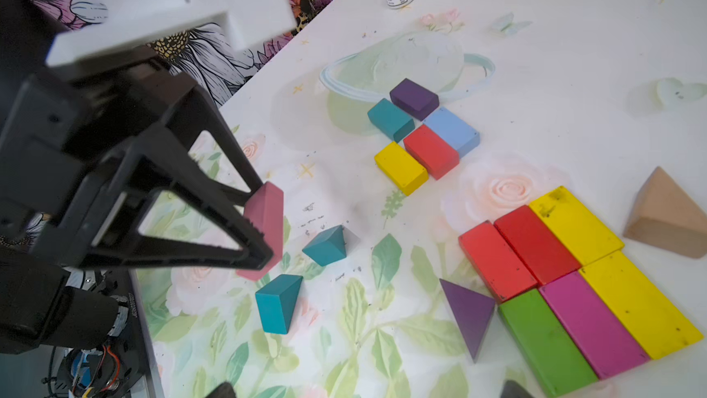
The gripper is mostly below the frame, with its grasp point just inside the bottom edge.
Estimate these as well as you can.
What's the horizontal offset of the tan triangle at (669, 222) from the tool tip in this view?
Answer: 7.5 inches to the right
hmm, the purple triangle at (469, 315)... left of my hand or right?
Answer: right
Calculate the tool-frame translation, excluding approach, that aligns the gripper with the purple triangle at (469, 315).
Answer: 2.8 inches to the right and 1.7 inches down
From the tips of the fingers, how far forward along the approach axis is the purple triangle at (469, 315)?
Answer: 3.4 inches
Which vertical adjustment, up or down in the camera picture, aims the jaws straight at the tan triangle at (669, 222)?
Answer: up
